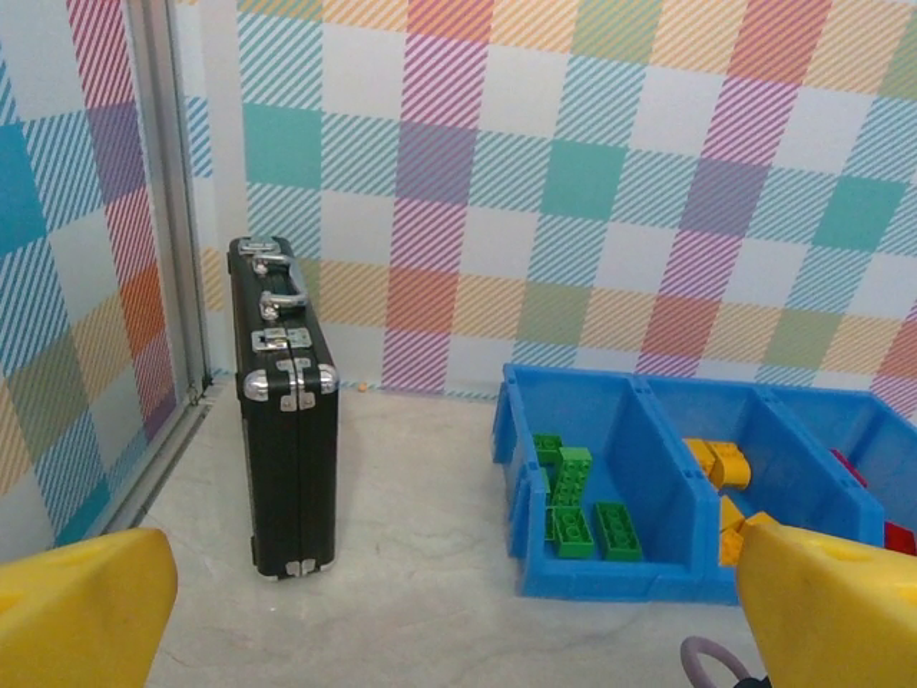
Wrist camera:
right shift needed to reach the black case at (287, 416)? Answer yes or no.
no
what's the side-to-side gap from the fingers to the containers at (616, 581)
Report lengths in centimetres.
right: 14.1
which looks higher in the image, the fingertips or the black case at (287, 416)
the black case at (287, 416)
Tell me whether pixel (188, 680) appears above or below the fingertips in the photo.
below
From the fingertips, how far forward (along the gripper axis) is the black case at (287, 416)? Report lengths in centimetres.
26.1
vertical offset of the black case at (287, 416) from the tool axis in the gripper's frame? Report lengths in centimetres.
down: 14.2
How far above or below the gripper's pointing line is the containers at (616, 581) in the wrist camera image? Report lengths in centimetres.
down: 31.6
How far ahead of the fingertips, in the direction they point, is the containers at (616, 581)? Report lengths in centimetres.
27.1
